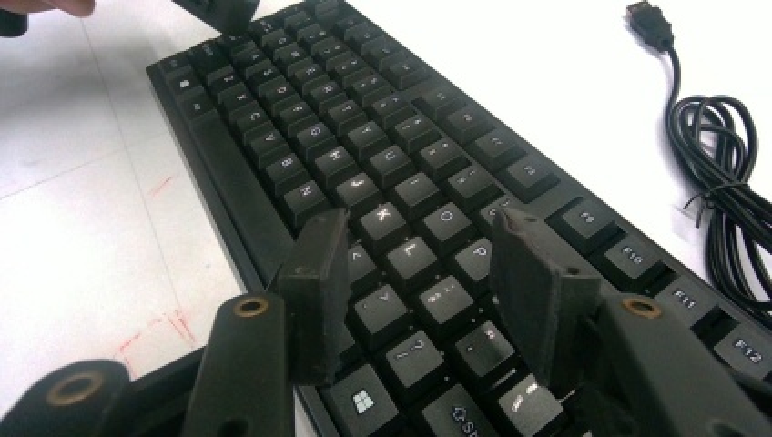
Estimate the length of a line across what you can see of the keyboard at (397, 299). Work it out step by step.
Real size ≈ 13.1 cm
Opposite edges: (308, 412), (525, 140)
Size in the image = √((525 - 308)² + (412 - 140)²) = 348 px
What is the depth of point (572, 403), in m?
0.109
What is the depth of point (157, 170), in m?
0.200
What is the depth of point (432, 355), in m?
0.119
